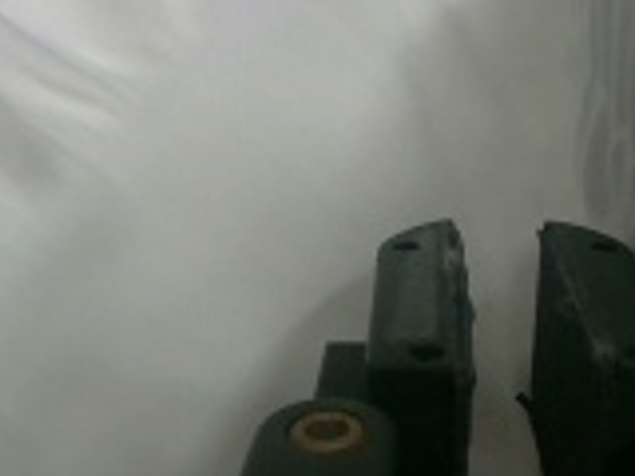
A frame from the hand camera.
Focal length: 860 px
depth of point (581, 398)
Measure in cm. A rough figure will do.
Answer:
8
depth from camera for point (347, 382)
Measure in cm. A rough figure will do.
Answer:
9
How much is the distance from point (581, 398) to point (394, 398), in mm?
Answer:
18
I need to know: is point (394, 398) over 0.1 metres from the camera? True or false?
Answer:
false
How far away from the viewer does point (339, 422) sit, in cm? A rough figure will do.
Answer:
7
